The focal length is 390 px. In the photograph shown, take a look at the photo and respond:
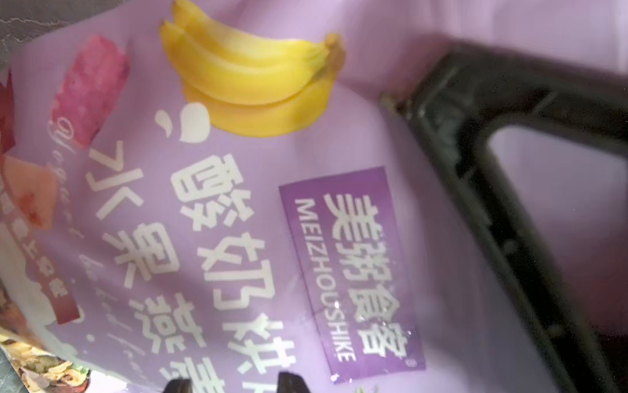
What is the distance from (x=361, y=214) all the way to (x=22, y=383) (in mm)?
202

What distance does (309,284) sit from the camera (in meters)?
0.102

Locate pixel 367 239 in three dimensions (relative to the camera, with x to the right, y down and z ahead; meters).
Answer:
(0.010, 0.008, 0.089)

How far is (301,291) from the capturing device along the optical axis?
0.342 ft

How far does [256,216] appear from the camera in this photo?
0.100m

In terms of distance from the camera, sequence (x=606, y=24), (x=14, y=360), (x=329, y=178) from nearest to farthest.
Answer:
(x=606, y=24)
(x=329, y=178)
(x=14, y=360)

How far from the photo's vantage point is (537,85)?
0.068m

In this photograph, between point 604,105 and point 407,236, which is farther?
point 407,236

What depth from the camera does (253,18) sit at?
75 mm

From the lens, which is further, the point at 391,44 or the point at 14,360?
the point at 14,360

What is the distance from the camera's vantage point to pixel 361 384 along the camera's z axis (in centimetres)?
10.5

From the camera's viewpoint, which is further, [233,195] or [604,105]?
[233,195]

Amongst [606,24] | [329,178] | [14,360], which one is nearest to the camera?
[606,24]

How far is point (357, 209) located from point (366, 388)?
46mm

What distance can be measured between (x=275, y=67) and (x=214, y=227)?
0.044m

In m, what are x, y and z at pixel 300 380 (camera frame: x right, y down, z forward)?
(-0.004, 0.039, 0.093)

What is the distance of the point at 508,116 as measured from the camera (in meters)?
0.070

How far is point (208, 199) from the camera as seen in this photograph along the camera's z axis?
98 millimetres

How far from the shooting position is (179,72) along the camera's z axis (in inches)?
3.30

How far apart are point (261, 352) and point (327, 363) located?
1.9 cm

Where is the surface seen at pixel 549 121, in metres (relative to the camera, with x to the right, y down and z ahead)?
(0.036, -0.011, 0.070)

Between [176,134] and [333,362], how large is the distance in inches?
2.69

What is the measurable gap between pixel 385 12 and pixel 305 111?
0.022 meters
